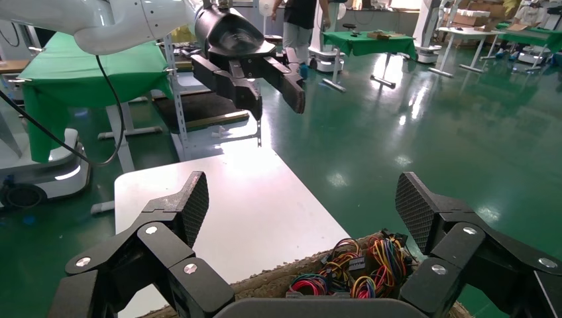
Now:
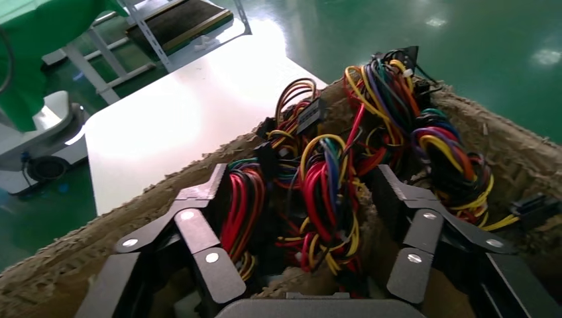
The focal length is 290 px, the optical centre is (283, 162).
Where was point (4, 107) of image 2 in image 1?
[33, 138]
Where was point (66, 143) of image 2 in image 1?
[56, 177]
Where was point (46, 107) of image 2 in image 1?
hidden
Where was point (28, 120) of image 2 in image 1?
[46, 153]
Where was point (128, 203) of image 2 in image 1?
[238, 282]
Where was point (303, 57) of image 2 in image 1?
[294, 165]
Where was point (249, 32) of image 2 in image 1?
[258, 137]
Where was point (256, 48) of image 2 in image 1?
[274, 161]
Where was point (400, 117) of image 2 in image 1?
[395, 272]
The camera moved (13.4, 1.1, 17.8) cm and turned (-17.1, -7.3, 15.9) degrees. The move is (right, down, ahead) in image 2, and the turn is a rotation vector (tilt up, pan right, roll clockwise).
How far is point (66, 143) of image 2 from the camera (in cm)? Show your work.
In image 1: (56, 177)
Lens distortion: small
Without the rotation = (56, 177) rotated by (17.1, 7.3, -15.9) degrees = (110, 145)
Parallax in x = 110 - 66 = 44 px
Pixels from centre = 110 - 283 = -173 px
Depth = (focal length × move right - pixels from centre × move ahead) / parallax = (290 × 13.4 - (-173) × 17.8) / 44 = (3886 - (-3079.4)) / 44 = 6965.4 / 44 = 158.3 cm
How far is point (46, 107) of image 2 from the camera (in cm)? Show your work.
In image 1: hidden, so can't triangulate
Estimated depth ≈ 158.4 cm
